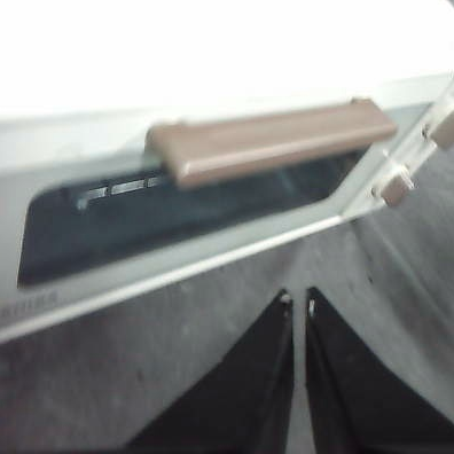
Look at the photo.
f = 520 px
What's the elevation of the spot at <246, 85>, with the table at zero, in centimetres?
20.2
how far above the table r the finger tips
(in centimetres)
23.6
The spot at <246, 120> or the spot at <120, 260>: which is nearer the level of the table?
spot at <120, 260>
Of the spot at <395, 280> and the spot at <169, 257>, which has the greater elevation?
spot at <169, 257>
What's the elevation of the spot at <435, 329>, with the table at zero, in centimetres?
0.0
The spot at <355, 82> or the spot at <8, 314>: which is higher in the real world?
spot at <355, 82>
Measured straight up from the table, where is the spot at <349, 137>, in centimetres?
18.9
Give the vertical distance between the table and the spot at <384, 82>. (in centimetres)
19.9
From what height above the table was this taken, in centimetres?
34.1
